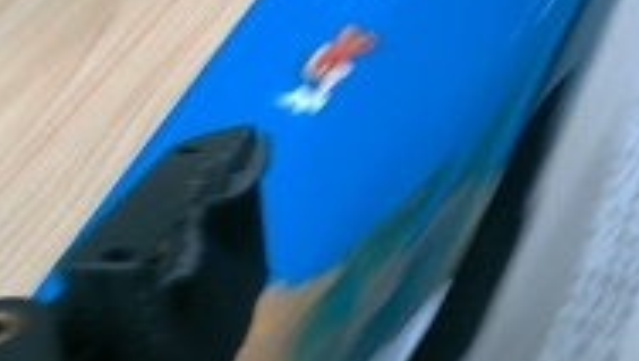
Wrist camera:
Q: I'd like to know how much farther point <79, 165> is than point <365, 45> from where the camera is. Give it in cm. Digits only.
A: 5.2
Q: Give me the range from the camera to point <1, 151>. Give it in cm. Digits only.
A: 29.9
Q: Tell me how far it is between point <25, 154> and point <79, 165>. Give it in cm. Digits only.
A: 2.6
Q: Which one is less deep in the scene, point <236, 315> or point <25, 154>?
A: point <236, 315>
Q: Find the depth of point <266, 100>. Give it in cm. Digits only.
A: 23.4
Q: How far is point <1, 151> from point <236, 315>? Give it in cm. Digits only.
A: 23.0
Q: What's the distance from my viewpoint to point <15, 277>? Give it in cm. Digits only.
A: 26.1
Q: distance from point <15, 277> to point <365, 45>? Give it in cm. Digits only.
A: 13.8
